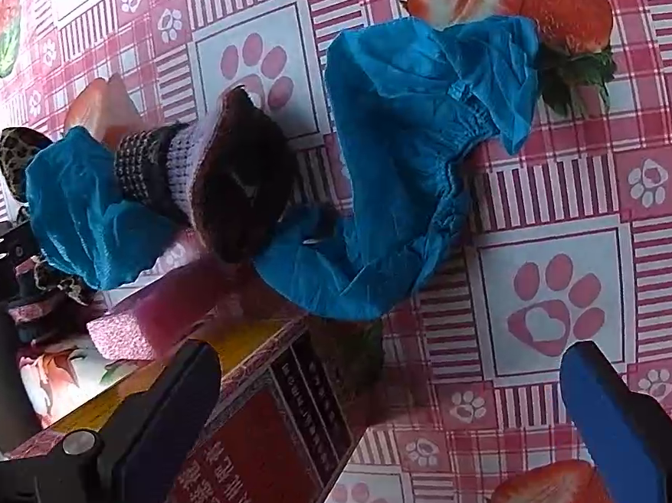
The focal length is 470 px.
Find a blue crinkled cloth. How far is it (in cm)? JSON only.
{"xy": [415, 94], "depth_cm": 17.2}
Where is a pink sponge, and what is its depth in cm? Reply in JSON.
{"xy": [160, 315], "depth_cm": 18.8}
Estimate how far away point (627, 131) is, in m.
0.173
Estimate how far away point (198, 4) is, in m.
0.215
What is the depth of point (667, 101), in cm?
16.5
